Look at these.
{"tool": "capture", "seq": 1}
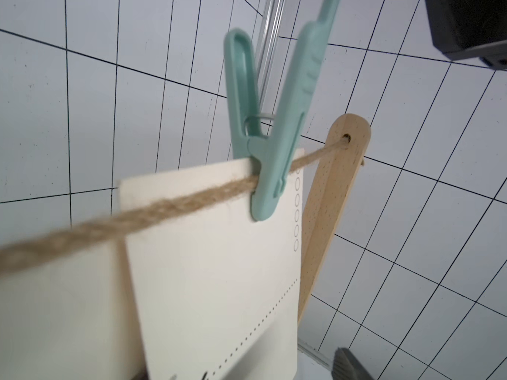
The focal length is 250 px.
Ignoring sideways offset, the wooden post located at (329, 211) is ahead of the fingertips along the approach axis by 11.3 cm.
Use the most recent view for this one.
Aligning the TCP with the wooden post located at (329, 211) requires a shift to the right.
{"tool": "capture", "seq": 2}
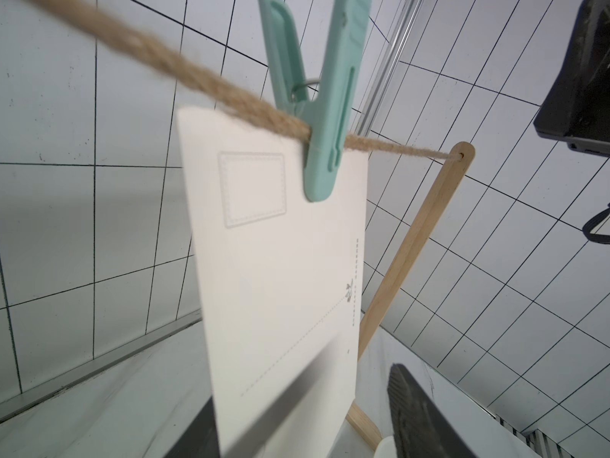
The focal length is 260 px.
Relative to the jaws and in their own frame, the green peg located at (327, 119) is 0.4 cm to the right, 8.1 cm up and 1.5 cm forward.
